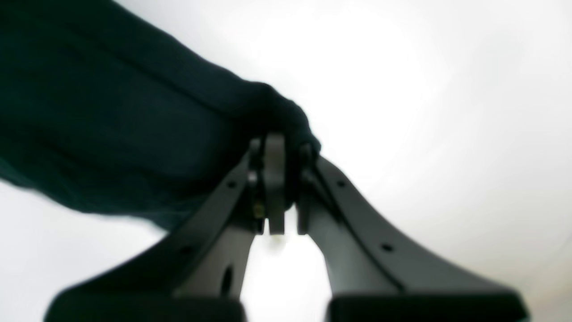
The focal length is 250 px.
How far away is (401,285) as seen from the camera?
47mm

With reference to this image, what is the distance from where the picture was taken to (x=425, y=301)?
0.122 feet

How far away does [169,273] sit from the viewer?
50 mm
